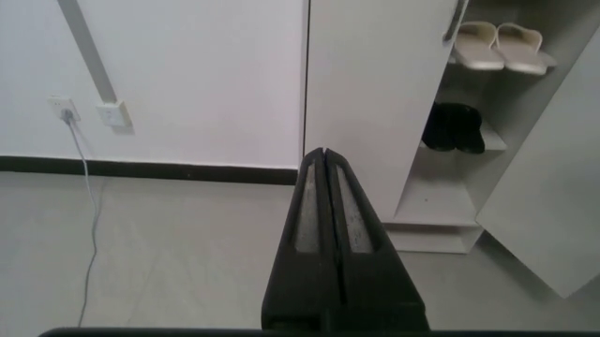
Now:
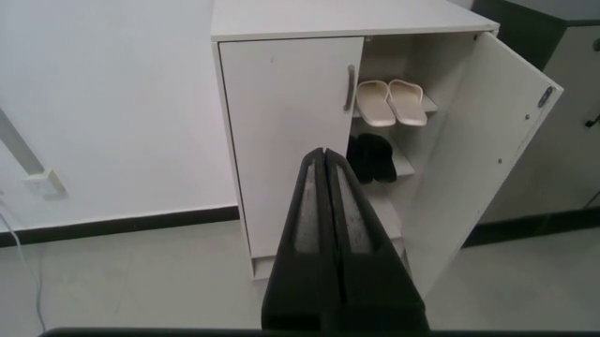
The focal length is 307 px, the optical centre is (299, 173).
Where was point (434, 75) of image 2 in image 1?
[557, 24]
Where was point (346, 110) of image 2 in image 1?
[445, 42]
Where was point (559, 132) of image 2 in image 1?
out of view
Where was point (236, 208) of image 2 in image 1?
[296, 171]
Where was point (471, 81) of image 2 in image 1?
out of view
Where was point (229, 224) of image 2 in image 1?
[281, 188]
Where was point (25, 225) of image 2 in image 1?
[95, 155]
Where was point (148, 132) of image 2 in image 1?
[218, 71]
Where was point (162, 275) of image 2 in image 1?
[209, 225]
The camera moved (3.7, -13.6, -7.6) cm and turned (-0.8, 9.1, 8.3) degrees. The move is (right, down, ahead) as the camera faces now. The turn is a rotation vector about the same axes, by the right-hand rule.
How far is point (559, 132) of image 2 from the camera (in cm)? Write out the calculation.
In image 1: out of view, so can't triangulate
Estimated depth ≈ 81.2 cm
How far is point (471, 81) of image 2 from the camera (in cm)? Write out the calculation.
In image 1: out of view, so can't triangulate
Estimated depth ≈ 63.8 cm
